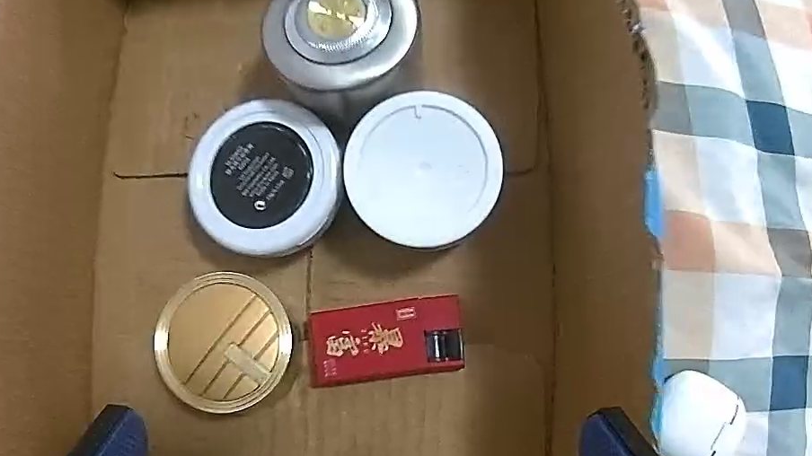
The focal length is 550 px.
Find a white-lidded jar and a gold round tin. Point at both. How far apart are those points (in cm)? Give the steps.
White-lidded jar: at (426, 165), depth ≈ 22.4 cm
Gold round tin: at (223, 343), depth ≈ 23.3 cm
Offset across the image ≈ 11.4 cm
Depth offset = 23.3 - 22.4 = 0.9 cm
Total distance = sqrt(offset across the image^2 + depth offset^2) = sqrt(11.4^2 + 0.9^2) = 11.4 cm
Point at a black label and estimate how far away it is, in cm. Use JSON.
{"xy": [266, 176], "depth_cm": 24.3}
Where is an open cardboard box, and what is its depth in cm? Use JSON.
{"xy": [24, 183], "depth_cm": 21.7}
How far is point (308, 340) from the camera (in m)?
0.258
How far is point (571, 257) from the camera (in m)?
0.219
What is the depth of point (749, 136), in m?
0.242
